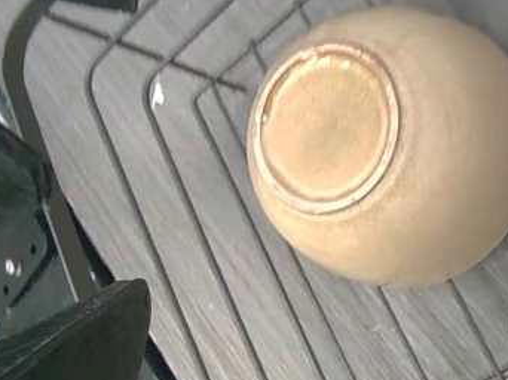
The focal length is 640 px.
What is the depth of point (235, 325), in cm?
34.4
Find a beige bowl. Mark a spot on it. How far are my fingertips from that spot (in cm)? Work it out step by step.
Where the fingertips would meet: at (326, 299), depth ≈ 14.9 cm
Beige bowl: at (394, 123), depth ≈ 20.5 cm
Forward = object depth - fingertip depth = 20.5 - 14.9 = 5.6 cm
Right of the fingertips ≈ 2.1 cm
Down from the fingertips ≈ -4.9 cm
Straight-line distance = √(forward² + right² + down²) = √(5.6² + 2.1² + (-4.9)²) = 7.7 cm
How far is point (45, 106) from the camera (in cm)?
43.2
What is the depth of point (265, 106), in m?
0.231
